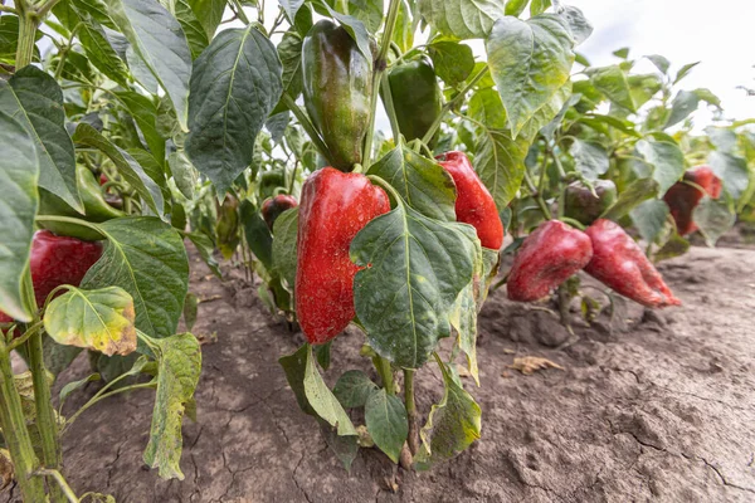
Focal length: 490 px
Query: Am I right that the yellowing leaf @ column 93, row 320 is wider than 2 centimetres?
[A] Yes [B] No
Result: A
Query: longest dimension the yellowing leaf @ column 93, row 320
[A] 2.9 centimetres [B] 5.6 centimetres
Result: B
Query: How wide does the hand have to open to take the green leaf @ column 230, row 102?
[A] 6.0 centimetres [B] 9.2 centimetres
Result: A
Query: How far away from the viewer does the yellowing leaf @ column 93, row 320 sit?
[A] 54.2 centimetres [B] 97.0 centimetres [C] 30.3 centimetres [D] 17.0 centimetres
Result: C
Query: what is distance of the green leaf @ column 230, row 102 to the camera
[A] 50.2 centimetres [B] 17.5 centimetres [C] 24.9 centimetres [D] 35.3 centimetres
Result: D
